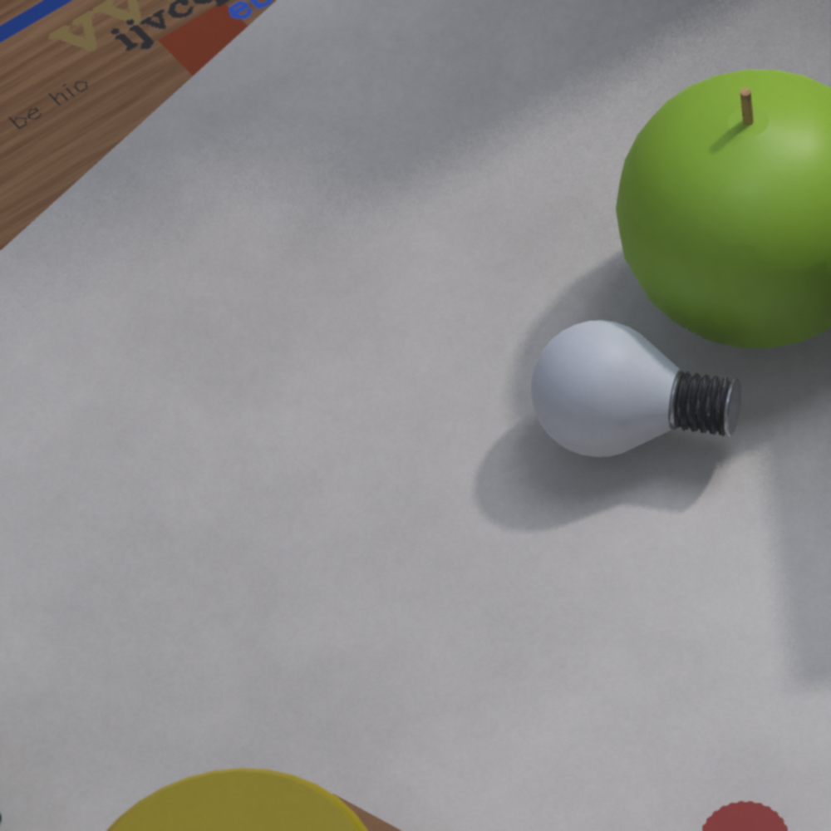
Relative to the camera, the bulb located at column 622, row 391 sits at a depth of 84 centimeters.
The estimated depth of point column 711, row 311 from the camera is 85 centimeters.
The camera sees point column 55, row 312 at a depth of 91 centimeters.
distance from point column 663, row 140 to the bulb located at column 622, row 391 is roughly 6 centimeters
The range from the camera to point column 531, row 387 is 85 centimeters.
